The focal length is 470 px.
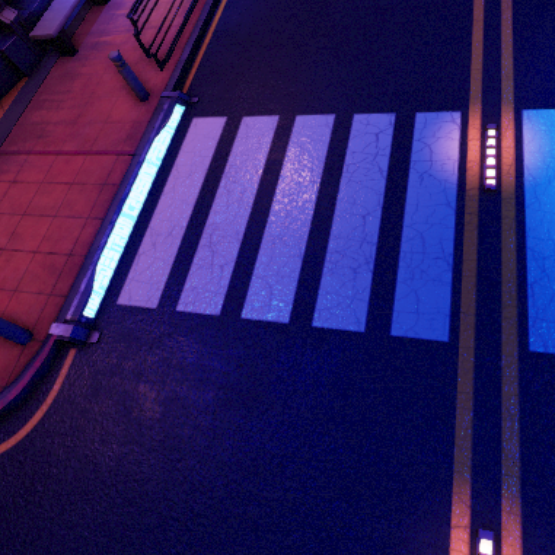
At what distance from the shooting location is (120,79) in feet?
31.7

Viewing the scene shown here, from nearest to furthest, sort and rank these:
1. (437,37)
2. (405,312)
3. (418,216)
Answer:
(405,312), (418,216), (437,37)

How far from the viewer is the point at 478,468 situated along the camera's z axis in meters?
5.02

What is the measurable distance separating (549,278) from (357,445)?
309 cm

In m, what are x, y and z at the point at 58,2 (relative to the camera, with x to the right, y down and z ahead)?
(-4.90, -6.24, 10.36)

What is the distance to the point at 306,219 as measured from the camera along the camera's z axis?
7015 millimetres

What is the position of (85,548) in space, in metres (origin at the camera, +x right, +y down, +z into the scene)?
(-2.20, 3.10, 5.98)

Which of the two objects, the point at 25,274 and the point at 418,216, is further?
the point at 25,274

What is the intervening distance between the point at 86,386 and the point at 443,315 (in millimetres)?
4962

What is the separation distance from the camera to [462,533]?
4.84m

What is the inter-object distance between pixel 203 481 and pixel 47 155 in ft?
22.4

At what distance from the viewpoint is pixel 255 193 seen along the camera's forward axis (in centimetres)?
753

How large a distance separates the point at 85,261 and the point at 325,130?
4.45 metres

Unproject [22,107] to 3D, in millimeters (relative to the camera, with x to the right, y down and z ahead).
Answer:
(-5427, -3705, 10149)

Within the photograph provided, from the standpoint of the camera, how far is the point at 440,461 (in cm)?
516

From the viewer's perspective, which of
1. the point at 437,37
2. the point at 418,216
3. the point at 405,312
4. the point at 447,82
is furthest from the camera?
the point at 437,37

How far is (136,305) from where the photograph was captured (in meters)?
7.27

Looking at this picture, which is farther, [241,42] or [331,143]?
[241,42]

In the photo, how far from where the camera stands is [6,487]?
21.8 ft

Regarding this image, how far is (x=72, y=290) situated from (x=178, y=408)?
2660mm

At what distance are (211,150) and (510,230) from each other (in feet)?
16.8

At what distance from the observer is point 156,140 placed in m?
8.53

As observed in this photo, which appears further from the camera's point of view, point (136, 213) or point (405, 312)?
point (136, 213)
